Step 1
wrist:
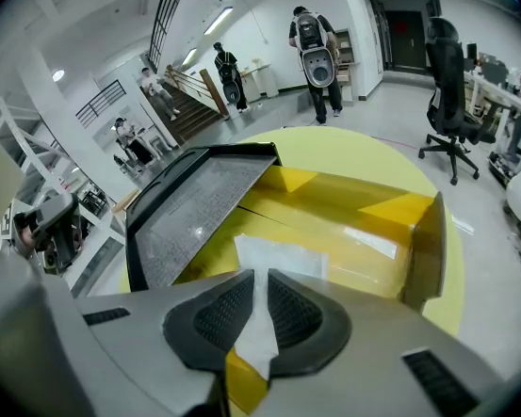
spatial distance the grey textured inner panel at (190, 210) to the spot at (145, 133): 4101 millimetres
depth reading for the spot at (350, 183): 125 millimetres
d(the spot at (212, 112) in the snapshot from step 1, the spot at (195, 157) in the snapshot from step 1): 4195 millimetres
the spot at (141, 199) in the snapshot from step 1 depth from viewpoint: 221 millimetres
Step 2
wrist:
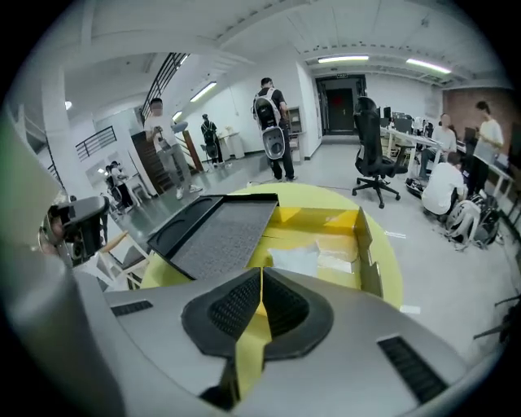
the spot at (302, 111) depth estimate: 2255 millimetres
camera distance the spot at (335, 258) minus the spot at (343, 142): -3492 millimetres
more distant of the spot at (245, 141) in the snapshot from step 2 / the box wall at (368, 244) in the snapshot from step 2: the spot at (245, 141) in the snapshot from step 2
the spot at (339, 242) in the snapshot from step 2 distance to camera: 203 millimetres
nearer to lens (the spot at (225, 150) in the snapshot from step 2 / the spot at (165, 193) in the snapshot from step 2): the spot at (165, 193) in the snapshot from step 2
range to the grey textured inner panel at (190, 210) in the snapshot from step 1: 159 millimetres
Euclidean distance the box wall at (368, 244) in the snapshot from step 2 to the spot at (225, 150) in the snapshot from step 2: 4417 millimetres
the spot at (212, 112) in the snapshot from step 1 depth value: 3330 millimetres
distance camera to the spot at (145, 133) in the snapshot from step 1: 2621 millimetres
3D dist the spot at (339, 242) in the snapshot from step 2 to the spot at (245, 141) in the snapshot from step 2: 3974 millimetres
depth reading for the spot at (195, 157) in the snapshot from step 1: 236 millimetres
